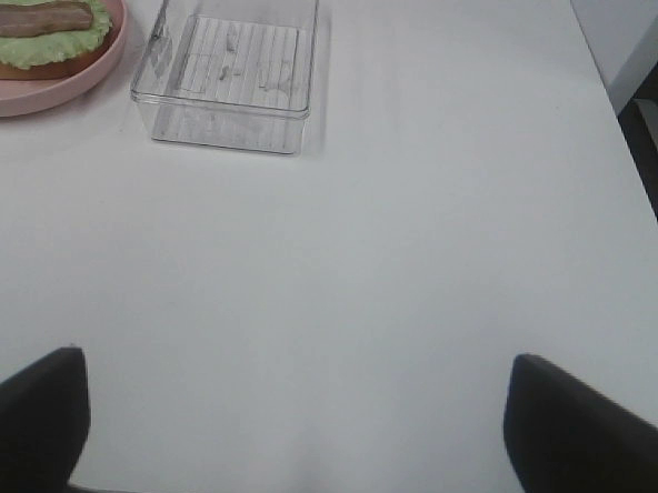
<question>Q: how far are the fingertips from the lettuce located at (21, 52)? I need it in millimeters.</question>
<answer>around 439 millimeters</answer>
